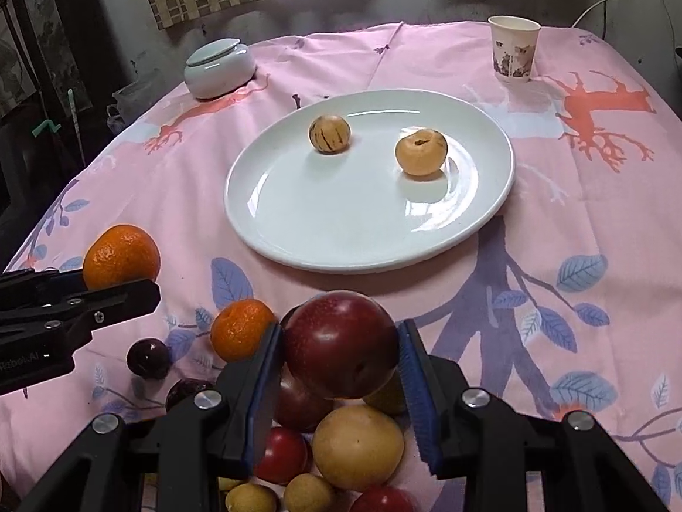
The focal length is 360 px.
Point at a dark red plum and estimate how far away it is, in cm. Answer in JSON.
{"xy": [340, 346], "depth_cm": 10.8}
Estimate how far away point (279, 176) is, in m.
0.354
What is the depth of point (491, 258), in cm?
24.1
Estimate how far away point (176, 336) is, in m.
0.250
